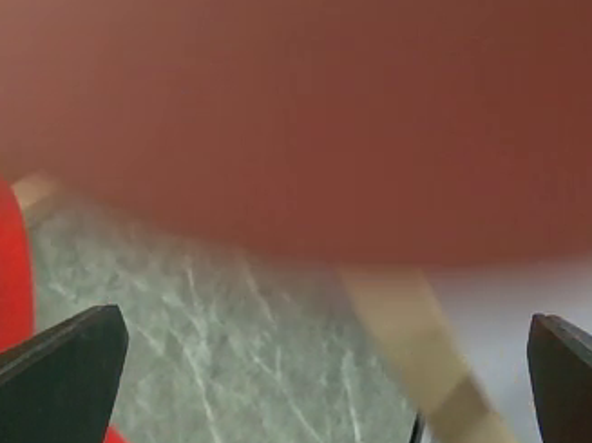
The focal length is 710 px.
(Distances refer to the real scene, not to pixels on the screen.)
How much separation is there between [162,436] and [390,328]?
1.102ft

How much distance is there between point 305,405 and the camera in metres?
0.534

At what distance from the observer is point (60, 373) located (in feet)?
0.396

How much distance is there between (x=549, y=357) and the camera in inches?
5.12

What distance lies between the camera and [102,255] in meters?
0.490

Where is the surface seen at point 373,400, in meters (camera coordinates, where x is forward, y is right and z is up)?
(0.586, 0.066, -0.150)

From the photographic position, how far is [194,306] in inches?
20.35

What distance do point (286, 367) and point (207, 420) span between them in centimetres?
8.9

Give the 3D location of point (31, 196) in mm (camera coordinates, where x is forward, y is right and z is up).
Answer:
(417, -150, 14)

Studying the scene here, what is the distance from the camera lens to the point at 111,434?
417mm

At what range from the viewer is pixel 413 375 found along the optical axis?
0.150 metres

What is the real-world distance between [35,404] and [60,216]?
0.395 m

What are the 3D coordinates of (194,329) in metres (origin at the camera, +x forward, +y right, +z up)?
(0.506, -0.071, -0.077)

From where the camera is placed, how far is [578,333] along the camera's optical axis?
0.122 m

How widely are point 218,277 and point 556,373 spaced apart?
0.437m

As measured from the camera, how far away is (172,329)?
1.622ft
